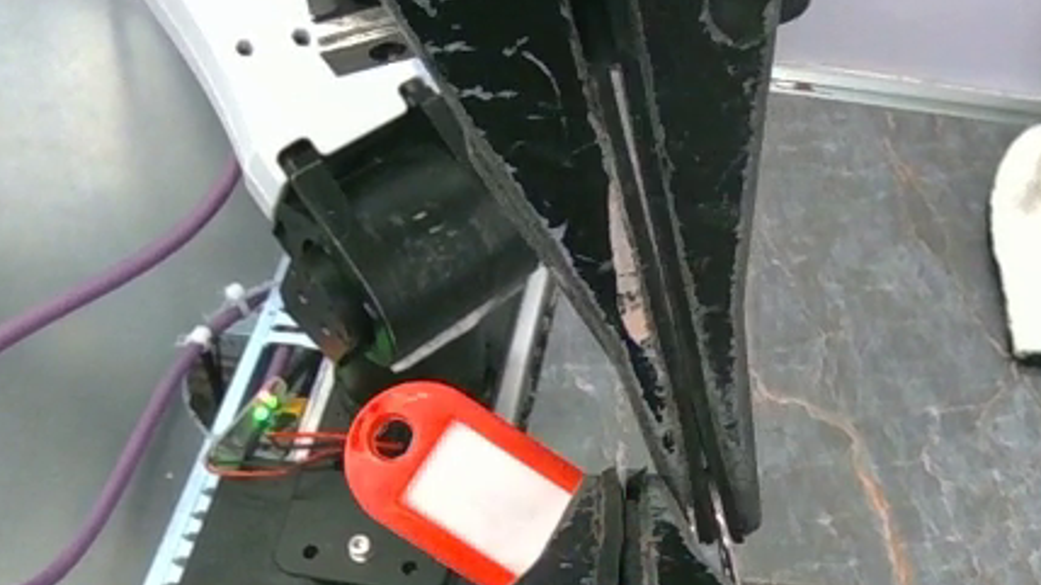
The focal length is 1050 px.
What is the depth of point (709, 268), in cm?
12.8
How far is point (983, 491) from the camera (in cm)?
45.4
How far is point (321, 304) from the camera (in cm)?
35.0
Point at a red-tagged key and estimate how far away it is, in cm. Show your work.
Location: (457, 481)
Edge pixels: (410, 543), (493, 415)
Apparent size = √((493 - 410)² + (543 - 415)²) = 153 px
Physical size ≈ 2.2 cm
Distance from the camera = focal length · physical size / apparent size = 1050 · 2.2 / 153 = 15.1 cm
